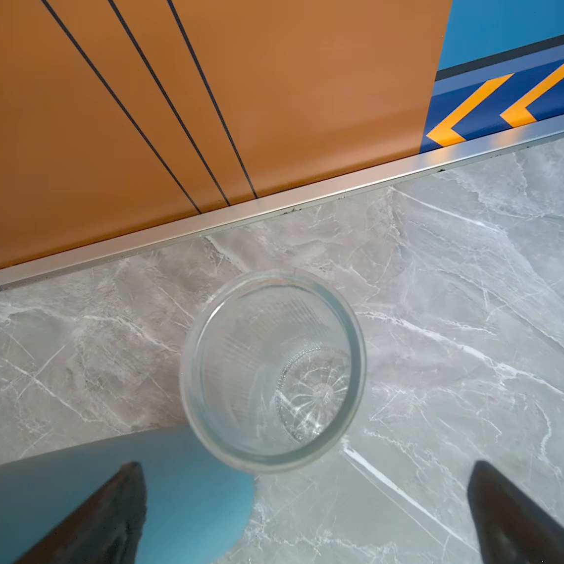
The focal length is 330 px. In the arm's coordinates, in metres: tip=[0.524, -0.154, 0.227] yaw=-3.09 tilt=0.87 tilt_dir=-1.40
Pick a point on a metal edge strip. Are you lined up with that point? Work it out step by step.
Metal edge strip: at (204, 227)
Going straight down, the gripper lands at: (337, 455)
Offset right in the image ≈ -0.146 m
Offset up in the image ≈ 0.228 m
Image right, in the arm's axes = (cos(yaw), sin(yaw)) = (cos(-3.09), sin(-3.09)) = (-0.999, -0.052)
Image up, in the arm's axes = (-sin(yaw), cos(yaw)) = (0.052, -0.999)
Move = offset right × image right + offset up × image up = -0.146 × (-0.999, -0.052) + 0.228 × (0.052, -0.999) = (0.158, -0.220) m
Goal = tip + move = (0.524, -0.154) + (0.158, -0.220) = (0.682, -0.374) m
Distance to move = √(0.158² + (-0.220)²) = 0.271 m
Lined up (within 0.02 m)? 0.271 ≥ 0.02, so no
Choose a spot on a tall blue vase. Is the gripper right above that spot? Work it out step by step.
Tall blue vase: at (50, 504)
Going straight down, the gripper lands at: (337, 455)
Offset right in the image ≈ -0.096 m
Offset up in the image ≈ -0.008 m
Image right, in the arm's axes = (cos(yaw), sin(yaw)) = (cos(-3.09), sin(-3.09)) = (-0.999, -0.052)
Image up, in the arm's axes = (-sin(yaw), cos(yaw)) = (0.052, -0.999)
Move = offset right × image right + offset up × image up = -0.096 × (-0.999, -0.052) + (-0.008) × (0.052, -0.999) = (0.095, 0.013) m
Goal = tip + move = (0.524, -0.154) + (0.095, 0.013) = (0.619, -0.141) m
Distance to move = √(0.095² + 0.013²) = 0.096 m
Lined up (within 0.02 m)? 0.096 ≥ 0.02, so no
